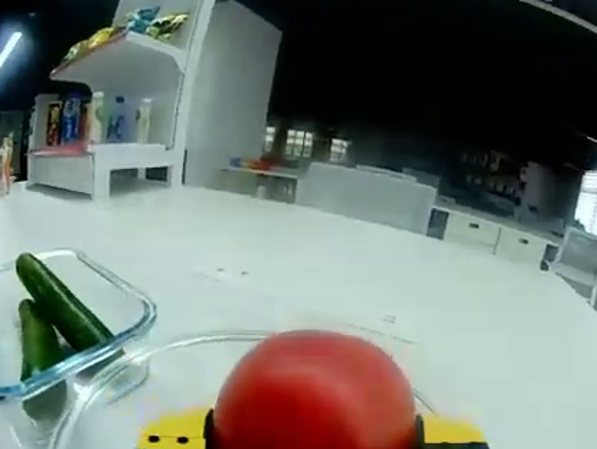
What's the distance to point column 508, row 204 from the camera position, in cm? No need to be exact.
about 295 centimetres
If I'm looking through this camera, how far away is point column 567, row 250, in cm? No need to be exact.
about 155 centimetres
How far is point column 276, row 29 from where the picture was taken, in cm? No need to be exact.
about 329 centimetres
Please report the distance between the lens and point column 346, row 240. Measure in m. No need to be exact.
about 0.66 metres
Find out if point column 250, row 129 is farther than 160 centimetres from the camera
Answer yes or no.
yes
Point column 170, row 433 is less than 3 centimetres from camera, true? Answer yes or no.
no
